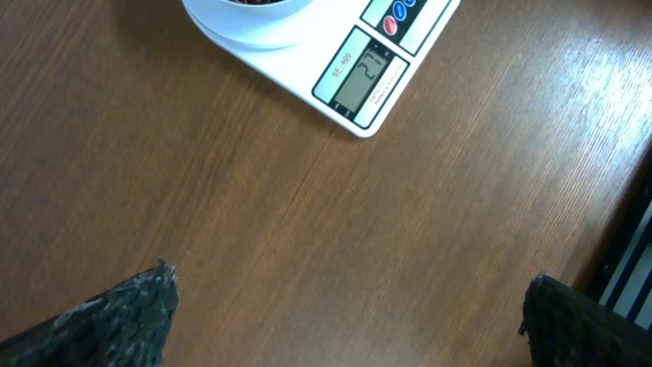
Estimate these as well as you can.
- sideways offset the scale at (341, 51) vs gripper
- left 0.5 inches
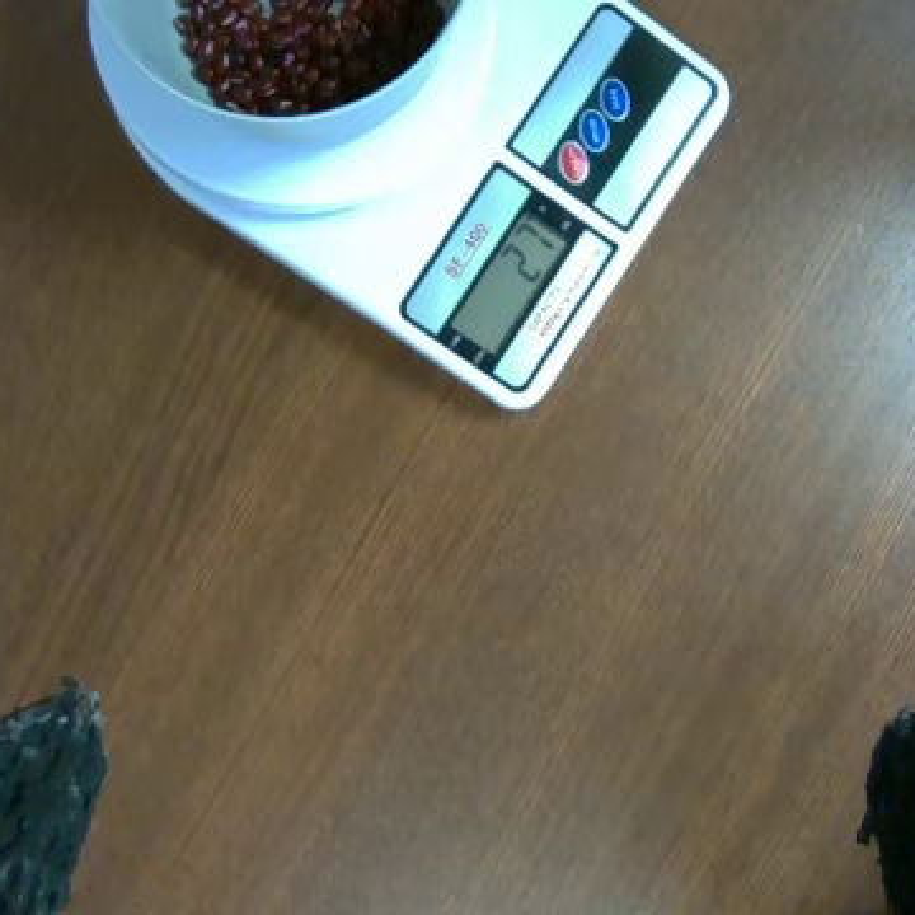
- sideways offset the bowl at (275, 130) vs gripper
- left 2.7 inches
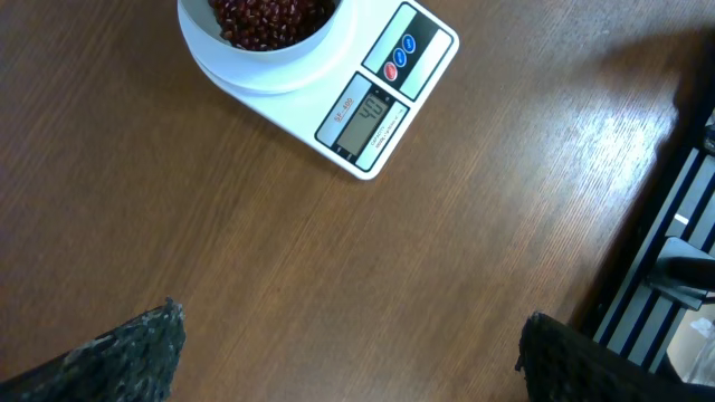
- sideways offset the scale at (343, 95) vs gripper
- left 0.5 inches
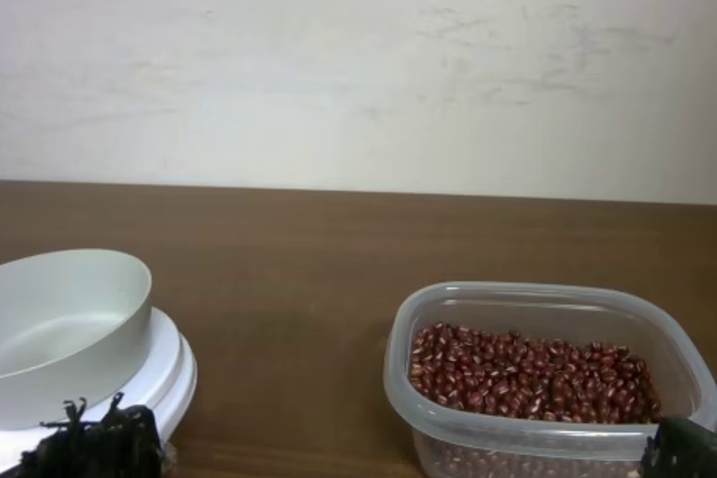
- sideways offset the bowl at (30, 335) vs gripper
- left 9.5 inches
